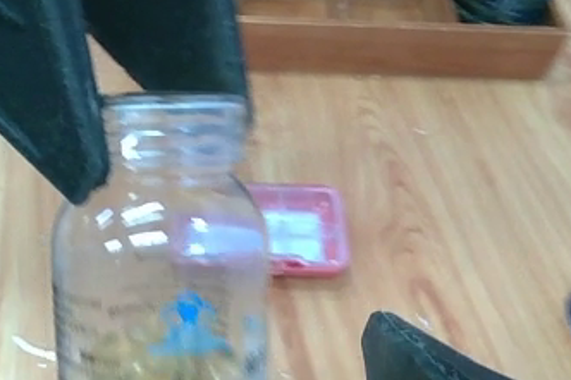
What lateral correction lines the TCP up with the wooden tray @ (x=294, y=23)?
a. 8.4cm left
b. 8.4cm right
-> b. 8.4cm right
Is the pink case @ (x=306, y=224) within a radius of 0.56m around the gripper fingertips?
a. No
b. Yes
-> b. Yes
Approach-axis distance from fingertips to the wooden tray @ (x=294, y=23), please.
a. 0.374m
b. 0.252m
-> a. 0.374m
